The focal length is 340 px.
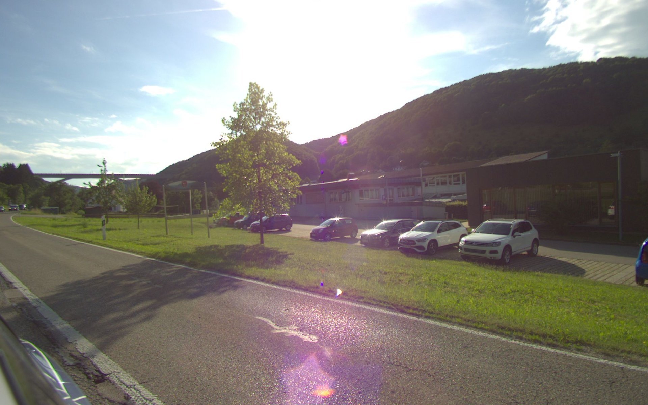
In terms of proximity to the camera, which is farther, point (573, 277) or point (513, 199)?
point (513, 199)

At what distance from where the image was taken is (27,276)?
7.29 meters

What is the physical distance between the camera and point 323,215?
49.6m

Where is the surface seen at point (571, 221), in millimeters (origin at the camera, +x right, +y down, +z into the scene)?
(15726, 1223, 20951)

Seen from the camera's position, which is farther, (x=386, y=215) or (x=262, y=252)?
(x=386, y=215)

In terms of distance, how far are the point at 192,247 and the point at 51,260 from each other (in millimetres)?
5362

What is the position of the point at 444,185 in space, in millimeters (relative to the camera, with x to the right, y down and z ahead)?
(19923, -2522, 53398)

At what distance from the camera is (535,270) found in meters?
12.7

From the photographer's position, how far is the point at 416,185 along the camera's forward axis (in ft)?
168

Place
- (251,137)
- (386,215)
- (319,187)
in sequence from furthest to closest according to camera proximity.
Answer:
(319,187), (386,215), (251,137)

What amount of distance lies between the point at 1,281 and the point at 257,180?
1198 centimetres

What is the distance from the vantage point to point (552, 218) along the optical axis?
21.4 meters

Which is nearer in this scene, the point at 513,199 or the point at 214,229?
the point at 513,199

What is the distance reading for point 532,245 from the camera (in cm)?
1536

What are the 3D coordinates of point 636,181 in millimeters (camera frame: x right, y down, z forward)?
(18722, -1155, 19845)

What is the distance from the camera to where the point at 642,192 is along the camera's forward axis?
18018mm

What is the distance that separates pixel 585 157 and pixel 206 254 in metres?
23.8

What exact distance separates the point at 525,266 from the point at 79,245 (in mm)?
17993

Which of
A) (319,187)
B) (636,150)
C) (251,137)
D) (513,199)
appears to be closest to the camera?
(251,137)

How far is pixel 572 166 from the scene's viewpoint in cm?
2235

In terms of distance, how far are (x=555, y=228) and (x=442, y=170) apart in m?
34.0

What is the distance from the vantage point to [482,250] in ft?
46.2

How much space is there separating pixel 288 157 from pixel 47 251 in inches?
398
